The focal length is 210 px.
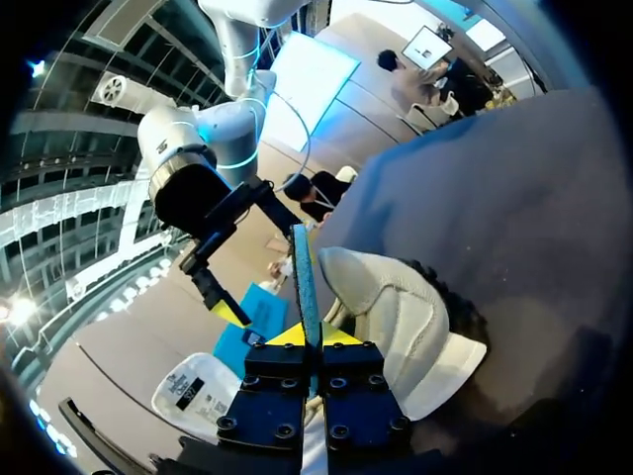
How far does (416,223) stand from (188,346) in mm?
2139

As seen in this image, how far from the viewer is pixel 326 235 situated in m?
0.767

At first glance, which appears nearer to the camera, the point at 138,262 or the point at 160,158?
the point at 160,158

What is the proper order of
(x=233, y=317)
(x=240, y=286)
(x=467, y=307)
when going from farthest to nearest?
(x=240, y=286), (x=233, y=317), (x=467, y=307)

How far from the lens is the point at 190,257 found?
0.659 ft

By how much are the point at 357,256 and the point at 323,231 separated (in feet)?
2.437

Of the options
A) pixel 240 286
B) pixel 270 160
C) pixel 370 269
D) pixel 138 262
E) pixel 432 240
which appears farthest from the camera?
pixel 138 262

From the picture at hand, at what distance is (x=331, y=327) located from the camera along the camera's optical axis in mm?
103

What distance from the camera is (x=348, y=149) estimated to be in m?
1.931

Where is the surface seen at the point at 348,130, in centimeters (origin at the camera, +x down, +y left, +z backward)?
(-110.0, -33.4, -182.3)

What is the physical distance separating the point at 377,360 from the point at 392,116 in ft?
7.145

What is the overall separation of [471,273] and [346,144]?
203.5 cm

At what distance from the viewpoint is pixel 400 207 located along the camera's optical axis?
348 millimetres

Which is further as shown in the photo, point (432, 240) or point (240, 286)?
point (240, 286)

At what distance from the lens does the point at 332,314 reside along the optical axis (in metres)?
0.149

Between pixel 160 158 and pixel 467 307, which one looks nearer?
pixel 467 307

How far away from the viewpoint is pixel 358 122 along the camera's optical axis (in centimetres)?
176.6

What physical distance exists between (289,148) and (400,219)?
1982 millimetres

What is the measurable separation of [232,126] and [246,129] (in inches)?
0.99

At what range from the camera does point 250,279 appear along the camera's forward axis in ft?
8.513

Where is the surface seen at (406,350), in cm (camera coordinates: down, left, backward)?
(5.5, -4.6, -8.9)

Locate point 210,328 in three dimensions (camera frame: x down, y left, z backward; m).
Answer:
(0.922, 1.126, -1.927)

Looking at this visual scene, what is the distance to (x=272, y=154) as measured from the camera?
2070mm
